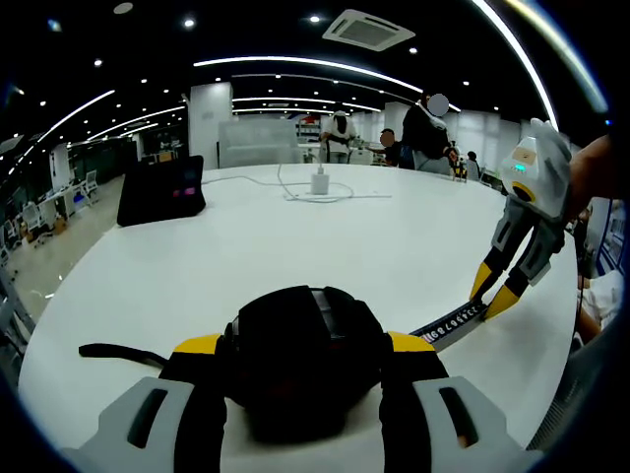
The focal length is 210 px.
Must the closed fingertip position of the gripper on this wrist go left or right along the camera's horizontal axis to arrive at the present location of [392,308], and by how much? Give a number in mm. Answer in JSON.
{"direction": "right", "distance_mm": 82}

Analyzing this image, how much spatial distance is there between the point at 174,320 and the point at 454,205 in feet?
2.47

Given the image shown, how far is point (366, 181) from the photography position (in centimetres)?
72.6

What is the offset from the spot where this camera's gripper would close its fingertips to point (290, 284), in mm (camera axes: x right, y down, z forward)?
(-25, -10, 111)

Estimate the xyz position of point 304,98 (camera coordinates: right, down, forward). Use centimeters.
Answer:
(-15.8, -394.3, 481.2)

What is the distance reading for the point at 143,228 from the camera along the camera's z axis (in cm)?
34.3

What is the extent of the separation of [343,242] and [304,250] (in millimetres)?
64

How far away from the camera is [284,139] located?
1.10 m

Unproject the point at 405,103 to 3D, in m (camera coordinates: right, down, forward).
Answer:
(2.721, -3.923, 4.603)

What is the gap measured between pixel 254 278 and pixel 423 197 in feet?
1.95

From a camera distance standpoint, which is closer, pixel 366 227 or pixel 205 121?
pixel 366 227

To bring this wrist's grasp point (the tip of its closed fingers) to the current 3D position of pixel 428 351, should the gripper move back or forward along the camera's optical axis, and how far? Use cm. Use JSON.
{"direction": "back", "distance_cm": 3.9}

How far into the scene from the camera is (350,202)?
49.4 centimetres

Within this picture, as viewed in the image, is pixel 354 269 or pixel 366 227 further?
pixel 366 227

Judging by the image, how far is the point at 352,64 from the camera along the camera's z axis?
2972 millimetres

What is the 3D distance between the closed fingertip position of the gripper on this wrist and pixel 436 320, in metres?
0.12

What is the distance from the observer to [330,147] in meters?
2.62

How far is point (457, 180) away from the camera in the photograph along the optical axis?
3.716 ft

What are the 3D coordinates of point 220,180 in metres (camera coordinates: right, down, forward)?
(-0.333, -0.223, 0.706)

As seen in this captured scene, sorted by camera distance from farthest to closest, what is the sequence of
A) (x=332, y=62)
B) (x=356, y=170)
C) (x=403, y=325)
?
1. (x=332, y=62)
2. (x=356, y=170)
3. (x=403, y=325)

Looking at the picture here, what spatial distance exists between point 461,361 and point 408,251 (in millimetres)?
192

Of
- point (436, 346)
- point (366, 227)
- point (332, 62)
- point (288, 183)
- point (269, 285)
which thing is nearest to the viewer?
point (436, 346)

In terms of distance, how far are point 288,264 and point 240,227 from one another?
0.14 metres

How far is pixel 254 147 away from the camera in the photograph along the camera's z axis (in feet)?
3.48

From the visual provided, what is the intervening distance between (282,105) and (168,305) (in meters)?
6.17

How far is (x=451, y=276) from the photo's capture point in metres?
0.24

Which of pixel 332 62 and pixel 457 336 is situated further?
pixel 332 62
